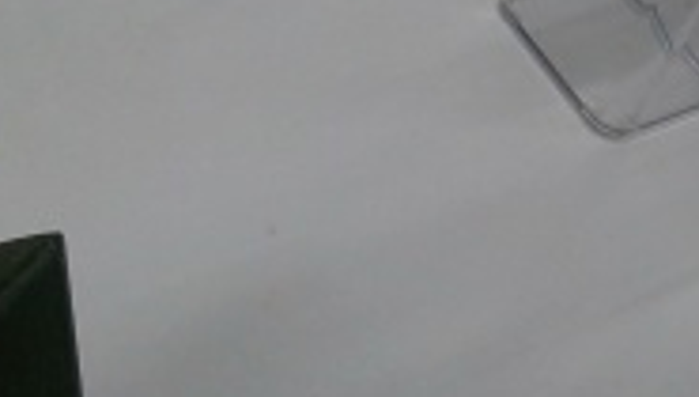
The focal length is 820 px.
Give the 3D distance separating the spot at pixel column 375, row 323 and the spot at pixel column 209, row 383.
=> That's roughly 39 mm.
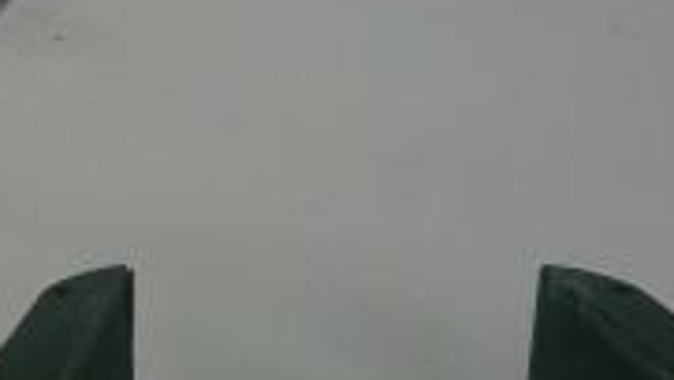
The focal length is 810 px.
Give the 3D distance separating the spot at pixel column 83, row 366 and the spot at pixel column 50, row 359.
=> That's roughly 4 mm.
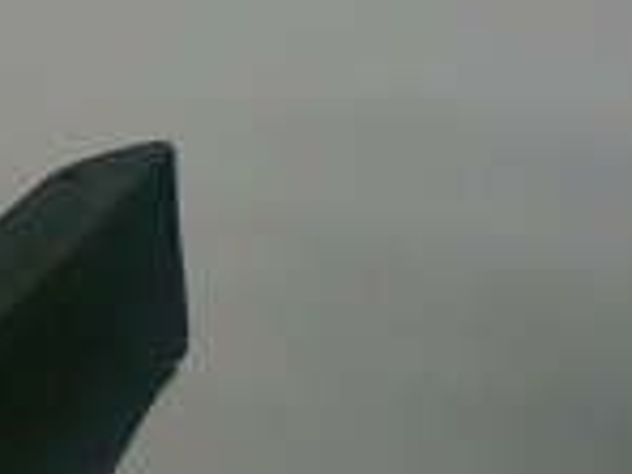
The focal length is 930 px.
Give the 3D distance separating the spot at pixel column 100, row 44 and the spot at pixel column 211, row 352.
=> That's roughly 77 mm.
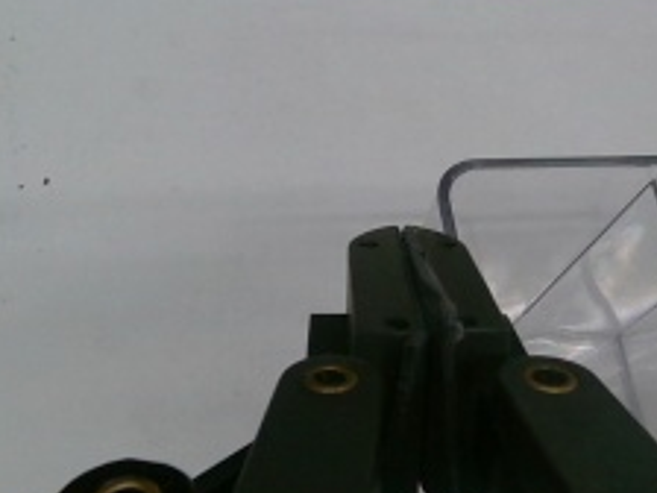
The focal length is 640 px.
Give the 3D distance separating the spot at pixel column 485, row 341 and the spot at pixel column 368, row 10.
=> That's roughly 212 mm.
